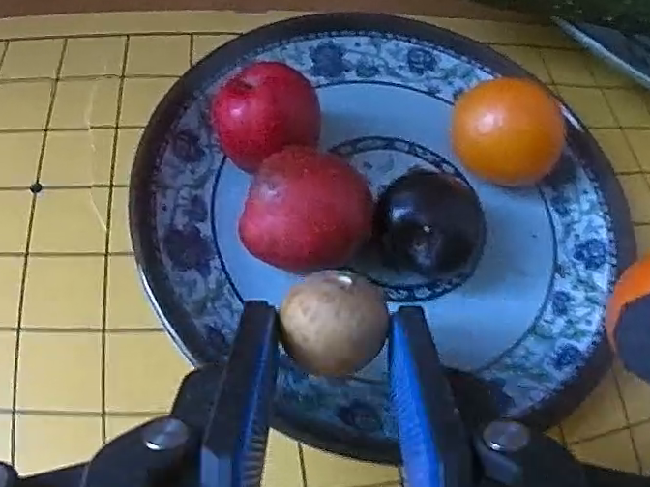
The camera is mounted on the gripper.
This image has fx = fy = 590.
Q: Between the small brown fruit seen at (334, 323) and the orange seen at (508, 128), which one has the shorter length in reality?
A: small brown fruit
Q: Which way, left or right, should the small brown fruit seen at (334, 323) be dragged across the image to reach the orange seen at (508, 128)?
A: right
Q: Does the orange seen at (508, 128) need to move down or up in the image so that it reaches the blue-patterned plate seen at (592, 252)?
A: down
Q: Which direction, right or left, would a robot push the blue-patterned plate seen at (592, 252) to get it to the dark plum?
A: left
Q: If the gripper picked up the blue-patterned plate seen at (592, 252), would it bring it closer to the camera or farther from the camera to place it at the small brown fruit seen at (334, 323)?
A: closer
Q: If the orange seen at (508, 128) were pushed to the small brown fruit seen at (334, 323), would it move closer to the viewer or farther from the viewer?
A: closer
